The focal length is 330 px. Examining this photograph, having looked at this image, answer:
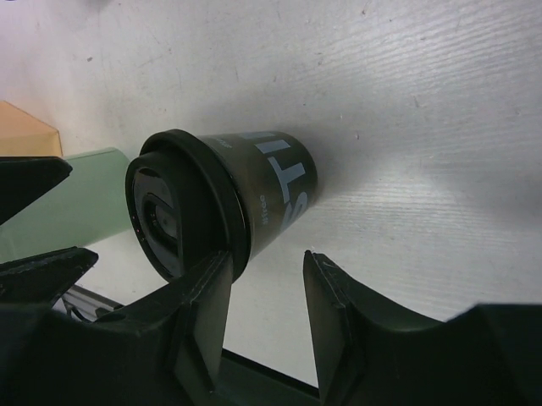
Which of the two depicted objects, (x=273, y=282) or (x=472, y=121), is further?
(x=273, y=282)

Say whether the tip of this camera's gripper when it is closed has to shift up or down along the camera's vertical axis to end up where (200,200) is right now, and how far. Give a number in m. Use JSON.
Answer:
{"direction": "up", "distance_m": 0.019}

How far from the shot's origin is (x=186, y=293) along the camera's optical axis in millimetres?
91

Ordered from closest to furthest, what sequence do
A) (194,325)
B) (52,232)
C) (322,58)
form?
1. (194,325)
2. (322,58)
3. (52,232)

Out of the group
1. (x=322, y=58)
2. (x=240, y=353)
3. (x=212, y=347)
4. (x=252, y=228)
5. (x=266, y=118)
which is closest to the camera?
(x=212, y=347)

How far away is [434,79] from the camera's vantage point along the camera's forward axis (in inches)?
6.74

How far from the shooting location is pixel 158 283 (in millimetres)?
432

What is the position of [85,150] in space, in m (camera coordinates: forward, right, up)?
(0.448, -0.248, 0.070)

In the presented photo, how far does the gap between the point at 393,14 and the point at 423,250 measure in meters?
0.13

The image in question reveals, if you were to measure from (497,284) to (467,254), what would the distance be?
0.02 meters

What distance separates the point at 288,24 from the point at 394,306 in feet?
0.63

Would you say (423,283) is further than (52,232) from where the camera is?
No

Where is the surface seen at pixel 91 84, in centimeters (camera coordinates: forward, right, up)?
(38.6, -20.7, 13.8)

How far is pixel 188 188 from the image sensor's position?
14.5 centimetres

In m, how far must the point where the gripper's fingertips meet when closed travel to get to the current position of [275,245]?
0.13

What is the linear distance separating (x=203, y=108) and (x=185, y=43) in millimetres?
54

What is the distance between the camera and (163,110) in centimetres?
31.7

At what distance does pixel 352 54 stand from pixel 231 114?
0.11 metres

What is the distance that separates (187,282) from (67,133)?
1.543 feet

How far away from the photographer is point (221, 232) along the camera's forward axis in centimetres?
14.9

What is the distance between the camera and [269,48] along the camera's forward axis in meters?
0.23

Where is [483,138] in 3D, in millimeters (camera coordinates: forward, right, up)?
(165, 108, 32)

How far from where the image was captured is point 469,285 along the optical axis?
191 mm

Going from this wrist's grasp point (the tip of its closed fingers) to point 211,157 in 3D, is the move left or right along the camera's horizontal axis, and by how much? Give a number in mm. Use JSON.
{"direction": "left", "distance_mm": 23}

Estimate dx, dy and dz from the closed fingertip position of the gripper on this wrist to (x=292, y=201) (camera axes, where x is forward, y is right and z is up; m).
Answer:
(0.041, 0.016, 0.019)

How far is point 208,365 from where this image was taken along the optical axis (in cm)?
10.1

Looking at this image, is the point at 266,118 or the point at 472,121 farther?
the point at 266,118
